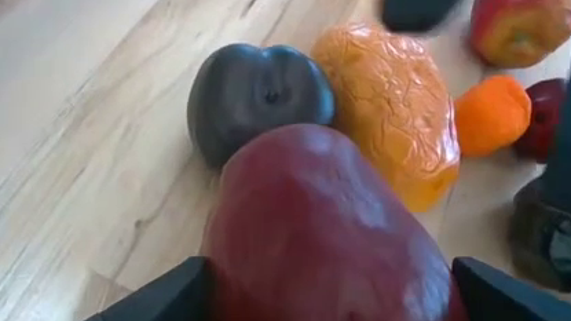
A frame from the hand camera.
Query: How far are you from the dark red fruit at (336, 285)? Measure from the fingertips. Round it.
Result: ~3 centimetres
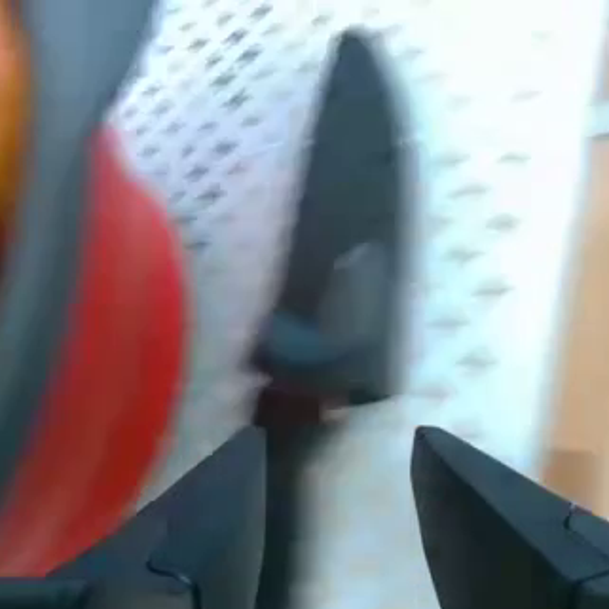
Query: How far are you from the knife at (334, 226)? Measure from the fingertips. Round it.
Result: ~6 centimetres
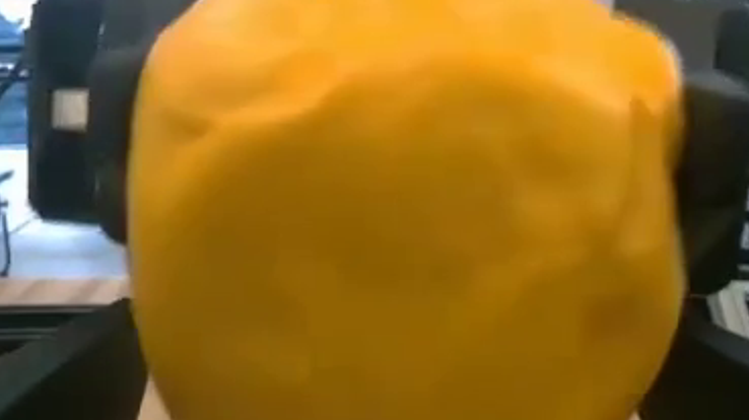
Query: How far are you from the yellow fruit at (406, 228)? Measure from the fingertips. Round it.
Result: ~4 centimetres
